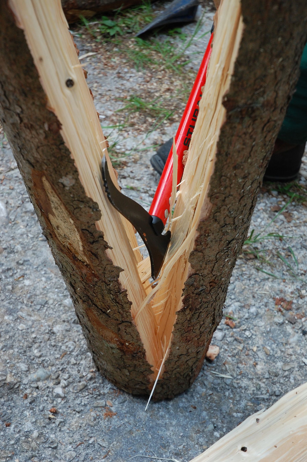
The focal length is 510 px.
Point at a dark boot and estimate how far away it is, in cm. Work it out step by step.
Pixel: (284, 162)
Edge pixels: (273, 180), (295, 144)
Span in the image = sqrt((295 - 273)^2 + (180 - 144)^2) = 42 px
Actual span: about 11.2 cm
Depth = focal length * actual span / span in the image = 510 * 11.2 / 42 = 136.0 cm
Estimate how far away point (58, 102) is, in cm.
62.0
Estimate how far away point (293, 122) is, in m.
1.216
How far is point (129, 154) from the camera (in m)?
1.430
